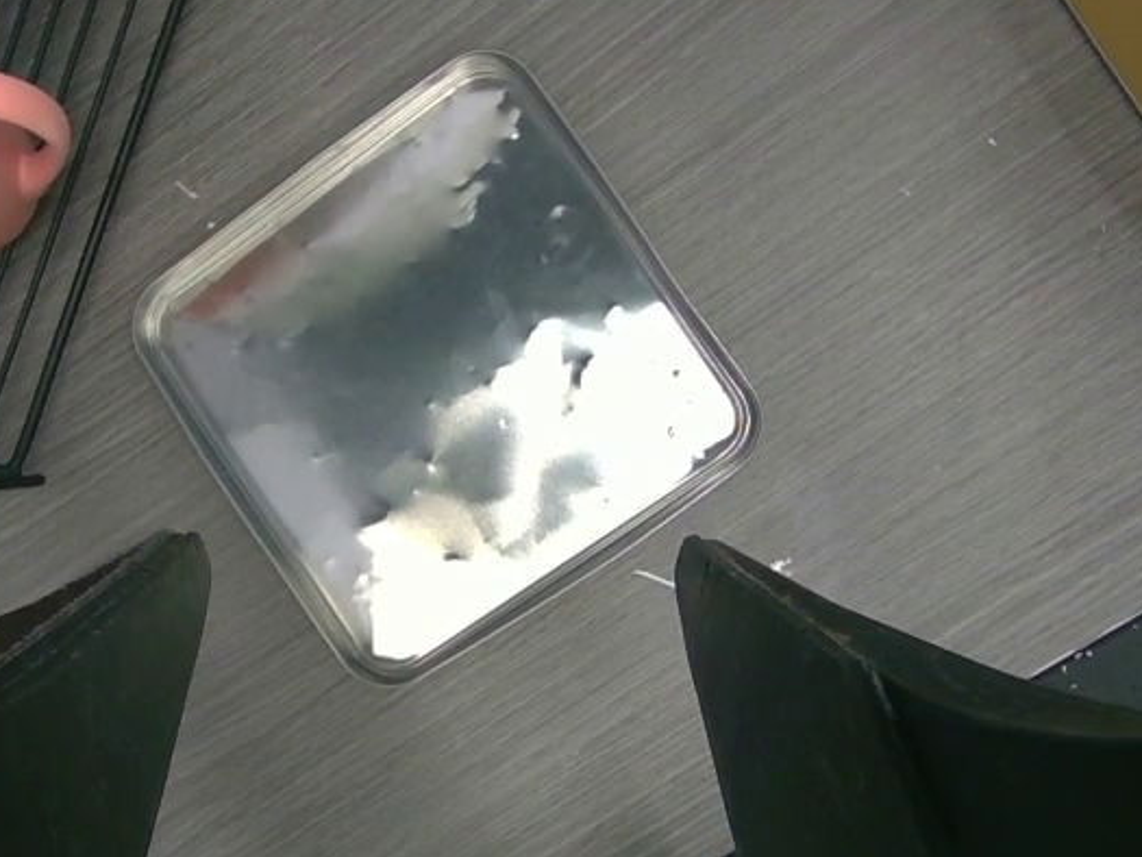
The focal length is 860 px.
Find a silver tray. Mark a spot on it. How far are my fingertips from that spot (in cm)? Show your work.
Where the fingertips would meet: pixel (439, 551), depth: about 14.9 cm
Silver tray: pixel (440, 370), depth: about 33.1 cm
Ahead = object depth - fingertip depth = 33.1 - 14.9 = 18.2 cm
Right of the fingertips: about -0.4 cm
Down from the fingertips: about -4.7 cm
Distance = sqrt(ahead^2 + right^2 + down^2) = sqrt(18.2^2 + (-0.4)^2 + (-4.7)^2) = 18.8 cm
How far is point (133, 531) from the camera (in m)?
0.345
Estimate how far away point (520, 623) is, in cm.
32.9
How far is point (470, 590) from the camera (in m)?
0.331
